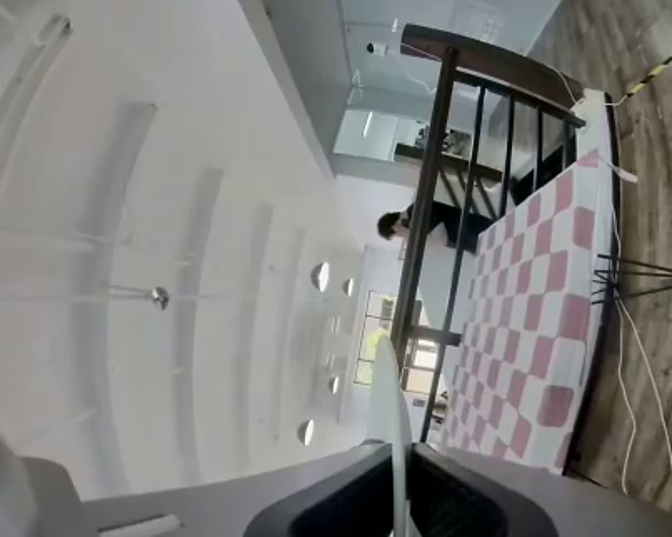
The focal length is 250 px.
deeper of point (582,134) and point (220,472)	point (220,472)
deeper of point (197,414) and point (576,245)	point (197,414)
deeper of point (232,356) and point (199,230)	point (232,356)
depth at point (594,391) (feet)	2
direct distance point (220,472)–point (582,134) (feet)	20
